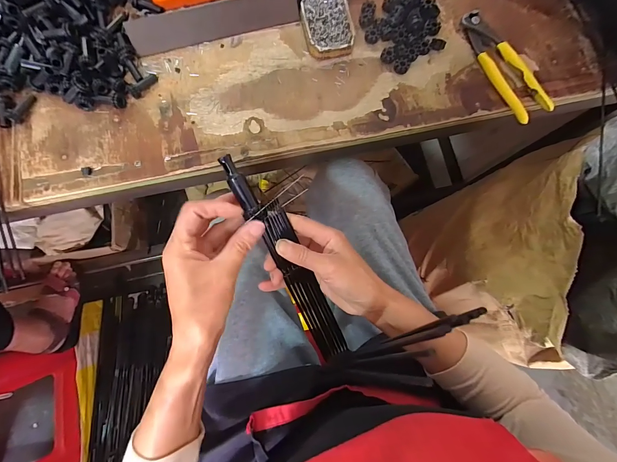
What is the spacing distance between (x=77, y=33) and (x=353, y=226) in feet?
1.406

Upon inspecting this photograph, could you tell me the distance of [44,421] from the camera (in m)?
0.942

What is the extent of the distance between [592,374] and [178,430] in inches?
19.96

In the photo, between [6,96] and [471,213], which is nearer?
[6,96]

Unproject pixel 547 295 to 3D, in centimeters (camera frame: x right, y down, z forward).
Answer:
(34.8, 9.3, 45.2)

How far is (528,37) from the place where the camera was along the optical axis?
1.337 ft

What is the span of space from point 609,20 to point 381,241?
40.5 cm

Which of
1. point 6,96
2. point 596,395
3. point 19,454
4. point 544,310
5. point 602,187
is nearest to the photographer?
point 6,96

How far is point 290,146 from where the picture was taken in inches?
14.86

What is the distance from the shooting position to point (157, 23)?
0.373 m

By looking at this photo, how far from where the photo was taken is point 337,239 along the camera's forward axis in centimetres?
33.2

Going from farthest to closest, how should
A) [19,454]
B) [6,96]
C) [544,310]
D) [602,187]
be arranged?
[19,454], [602,187], [544,310], [6,96]

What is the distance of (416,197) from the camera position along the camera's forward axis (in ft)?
3.694

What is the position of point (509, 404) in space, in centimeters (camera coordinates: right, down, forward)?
(22.0, 19.0, 34.3)

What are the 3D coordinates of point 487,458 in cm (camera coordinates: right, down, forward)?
(12.3, 15.7, 21.7)

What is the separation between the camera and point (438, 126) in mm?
396

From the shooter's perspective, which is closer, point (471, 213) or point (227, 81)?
point (227, 81)

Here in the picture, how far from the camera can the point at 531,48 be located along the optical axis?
40.8 cm

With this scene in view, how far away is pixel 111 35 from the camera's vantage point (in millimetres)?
365

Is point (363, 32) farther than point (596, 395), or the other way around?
point (596, 395)

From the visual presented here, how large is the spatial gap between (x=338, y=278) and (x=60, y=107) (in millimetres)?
391

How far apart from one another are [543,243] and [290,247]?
425 mm

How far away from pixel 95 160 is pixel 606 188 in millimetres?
773
